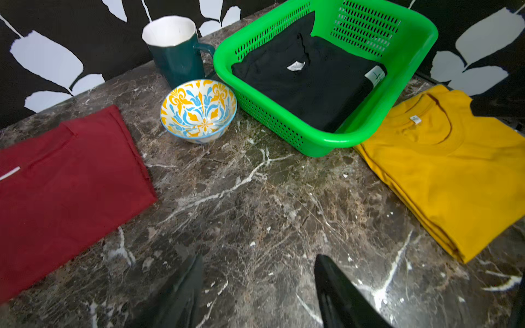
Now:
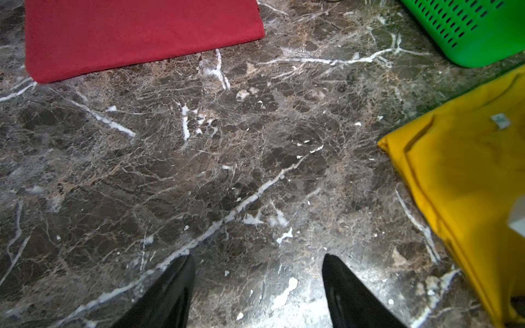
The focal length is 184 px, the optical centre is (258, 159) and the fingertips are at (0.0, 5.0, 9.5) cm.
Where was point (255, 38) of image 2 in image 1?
[150, 204]
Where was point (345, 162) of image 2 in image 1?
[249, 289]
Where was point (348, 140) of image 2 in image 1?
[248, 264]
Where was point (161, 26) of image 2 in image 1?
[58, 238]
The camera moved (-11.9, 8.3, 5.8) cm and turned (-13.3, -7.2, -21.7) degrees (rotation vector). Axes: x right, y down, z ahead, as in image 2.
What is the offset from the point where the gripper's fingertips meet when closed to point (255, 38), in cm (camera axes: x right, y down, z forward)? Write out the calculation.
Same point in image 1: (150, 204)
Lens distortion: small, but non-square pixels can throw off triangulation
Estimated depth ≈ 22.9 cm
Right of the camera ≈ -0.3 cm
Down from the camera ≈ -14.1 cm
From the fingertips = (right, down, depth) - fingertips = (-0.3, -14.1, 22.9) - (0.0, 5.0, 9.5) = (-0.3, -19.1, 13.4) cm
Would the fingertips close on that exact spot? no
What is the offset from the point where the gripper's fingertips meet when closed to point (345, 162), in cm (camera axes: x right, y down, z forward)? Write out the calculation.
Same point in image 1: (249, 289)
Lens distortion: small
Corrected for the turn = (249, 289) rotated by (13.3, 7.2, 21.7) degrees = (237, 226)
Disparity in x = 237 - 345 = -108 px
Pixels from centre = 237 - 258 = -21 px
Depth = (focal length * move right - pixels from centre * move ahead) / disparity = (184 * (-11.9) - (-21) * 5.8) / (-108) = (-2189.6 - (-121.8)) / (-108) = -2067.8 / (-108) = 19.1 cm
Right of the camera = (x - centre x) * depth / focal length = (345 - 258) * 19.1 / 184 = 9.0 cm
Down from the camera = (y - centre y) * depth / focal length = (162 - 159) * 19.1 / 184 = 0.3 cm
From the fingertips = (right, down, depth) - fingertips = (9.0, 0.3, 19.1) - (0.0, 5.0, 9.5) = (9.0, -4.7, 9.6) cm
Would the fingertips close on that exact spot? no
